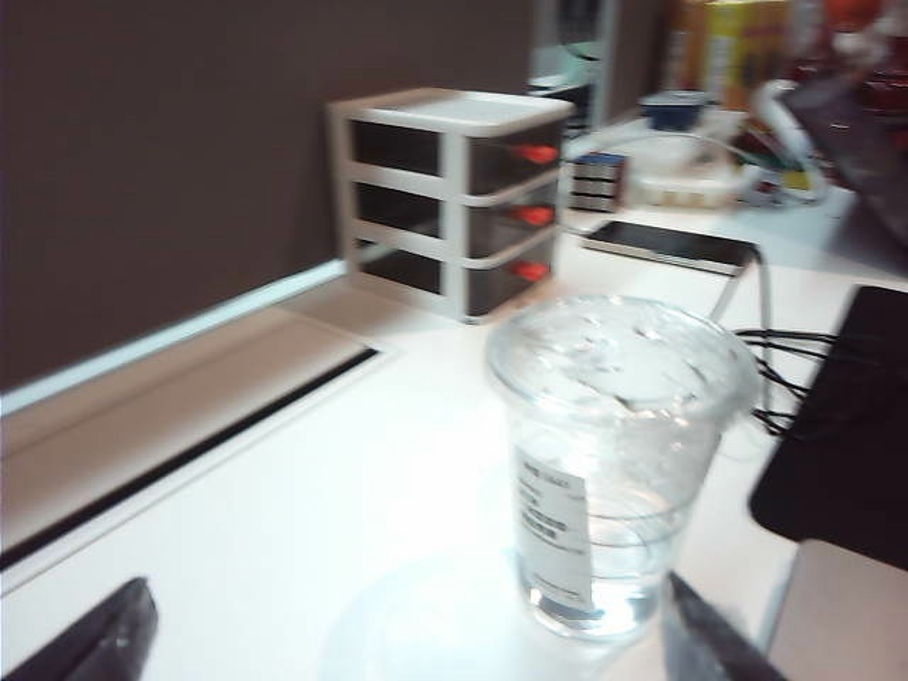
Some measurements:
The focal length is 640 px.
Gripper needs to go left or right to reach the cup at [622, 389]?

right

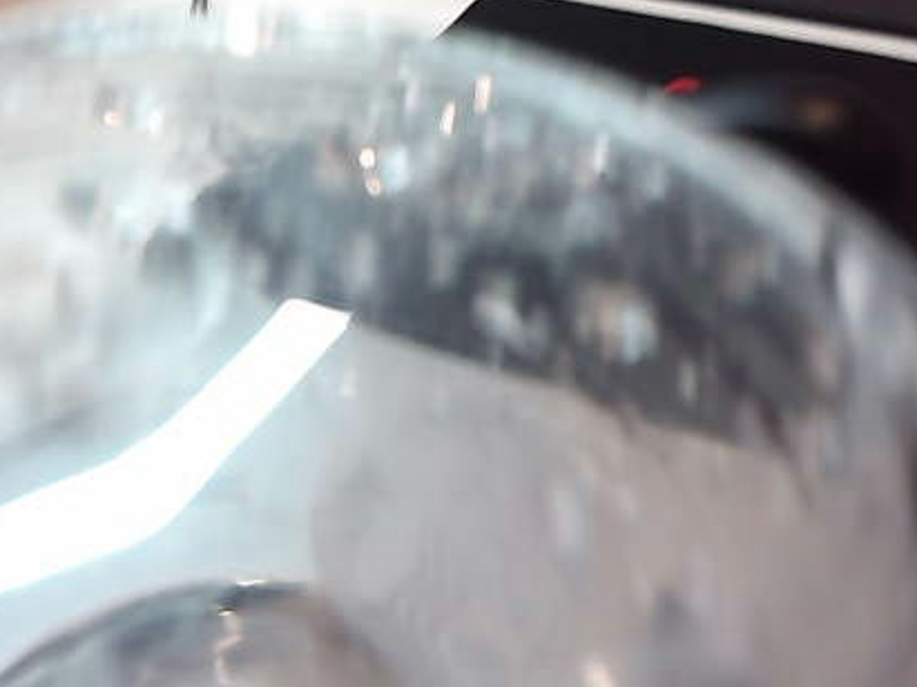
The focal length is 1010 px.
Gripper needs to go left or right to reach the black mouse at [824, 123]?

right

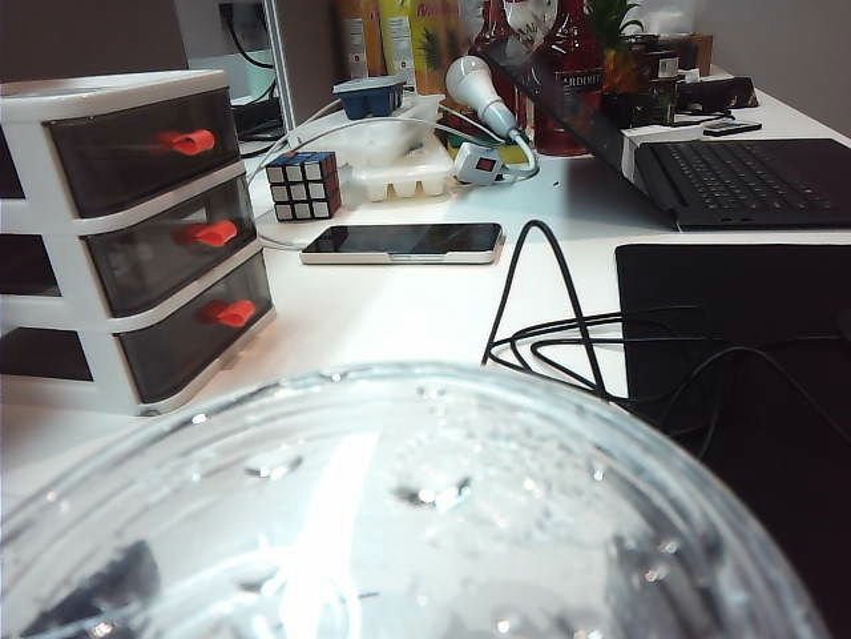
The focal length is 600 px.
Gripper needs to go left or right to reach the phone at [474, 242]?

right

